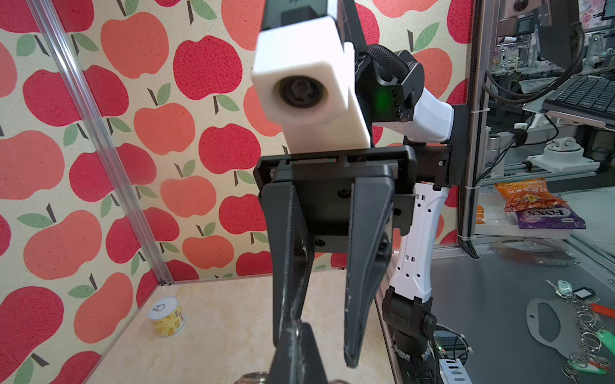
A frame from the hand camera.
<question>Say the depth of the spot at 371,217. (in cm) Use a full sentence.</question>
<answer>The camera's distance to the spot at 371,217 comes out to 13.1 cm.</answer>
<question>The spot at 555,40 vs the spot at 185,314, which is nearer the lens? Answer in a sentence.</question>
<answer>Of the two, the spot at 555,40 and the spot at 185,314, the one nearest the camera is the spot at 555,40.</answer>
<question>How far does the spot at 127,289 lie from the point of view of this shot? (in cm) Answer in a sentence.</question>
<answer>The distance from the camera to the spot at 127,289 is 76.5 cm.</answer>
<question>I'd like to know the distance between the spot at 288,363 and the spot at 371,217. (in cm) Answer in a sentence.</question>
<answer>A straight line from the spot at 288,363 to the spot at 371,217 would be 7.8 cm long.</answer>
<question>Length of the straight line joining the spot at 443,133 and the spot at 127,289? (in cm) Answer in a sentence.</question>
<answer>The straight-line distance between the spot at 443,133 and the spot at 127,289 is 93.6 cm.</answer>
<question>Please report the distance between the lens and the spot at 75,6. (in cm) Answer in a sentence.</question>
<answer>The spot at 75,6 lies at roughly 60.2 cm from the camera.</answer>
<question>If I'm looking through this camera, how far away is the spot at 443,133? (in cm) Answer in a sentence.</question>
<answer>The spot at 443,133 has a depth from the camera of 39.1 cm.</answer>
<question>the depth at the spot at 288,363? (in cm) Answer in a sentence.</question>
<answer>The photo places the spot at 288,363 at a depth of 7.2 cm.</answer>
